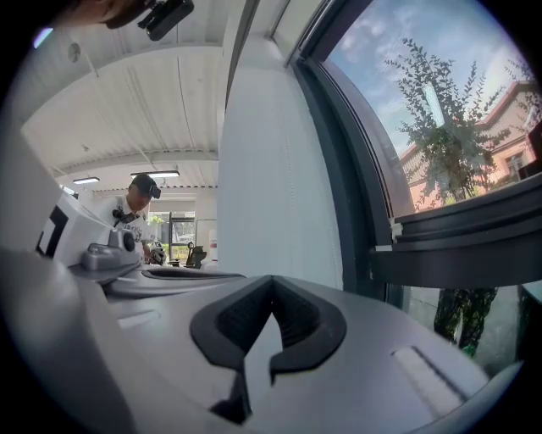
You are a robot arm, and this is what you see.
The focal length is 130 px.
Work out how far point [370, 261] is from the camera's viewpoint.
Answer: It's 8.3 in away.
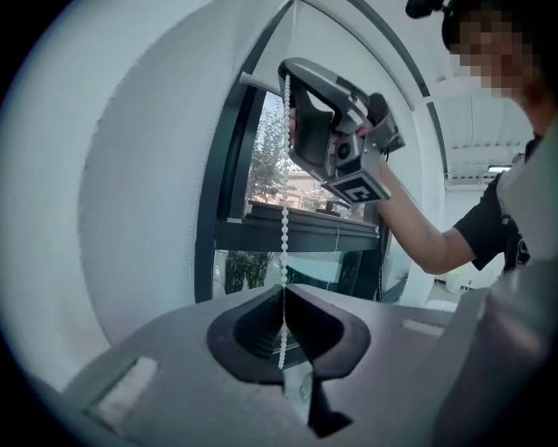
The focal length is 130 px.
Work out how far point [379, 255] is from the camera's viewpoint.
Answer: It's 23.3 in away.
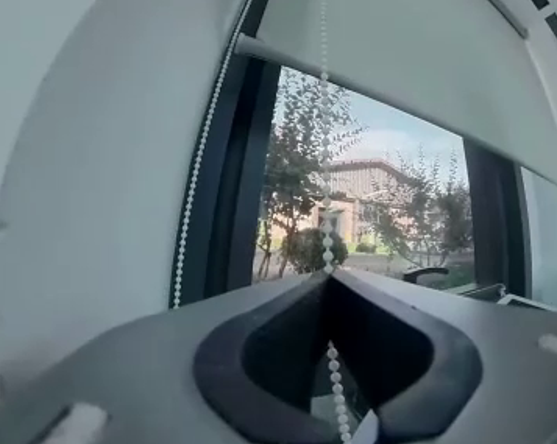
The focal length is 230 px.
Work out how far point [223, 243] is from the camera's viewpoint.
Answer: It's 11.5 in away.
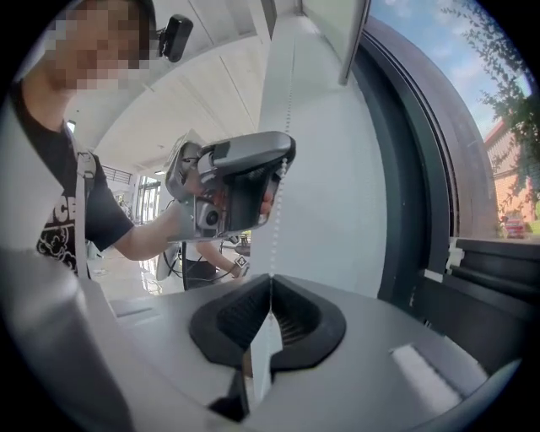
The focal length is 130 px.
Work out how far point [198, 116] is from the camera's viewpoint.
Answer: It's 68.3 in away.
